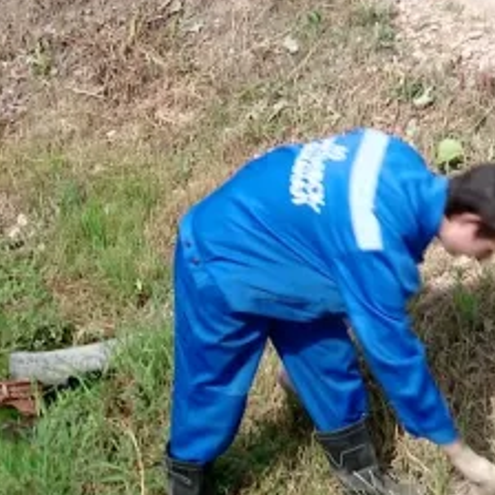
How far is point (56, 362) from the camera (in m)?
4.609
